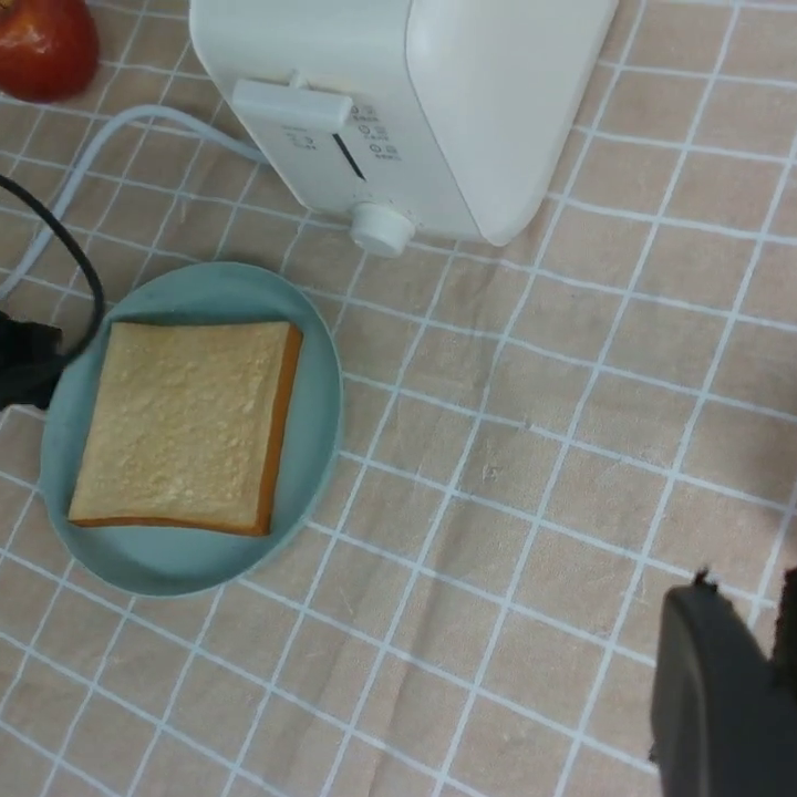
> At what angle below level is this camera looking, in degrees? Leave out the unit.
59
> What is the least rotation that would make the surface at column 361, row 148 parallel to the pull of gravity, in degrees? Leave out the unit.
0
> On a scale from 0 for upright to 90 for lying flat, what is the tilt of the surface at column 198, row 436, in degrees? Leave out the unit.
87
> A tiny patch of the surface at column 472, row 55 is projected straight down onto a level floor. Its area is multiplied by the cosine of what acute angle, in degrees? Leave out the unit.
90
